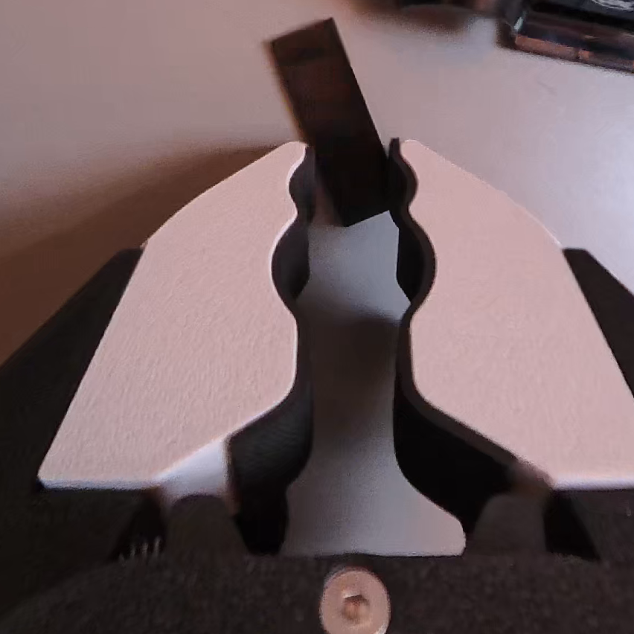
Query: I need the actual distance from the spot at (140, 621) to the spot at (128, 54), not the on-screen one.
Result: 4.8 inches
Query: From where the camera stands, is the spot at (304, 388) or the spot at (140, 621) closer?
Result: The spot at (140, 621)
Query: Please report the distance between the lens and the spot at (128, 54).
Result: 5.3 inches
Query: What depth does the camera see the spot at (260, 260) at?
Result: 3.7 inches
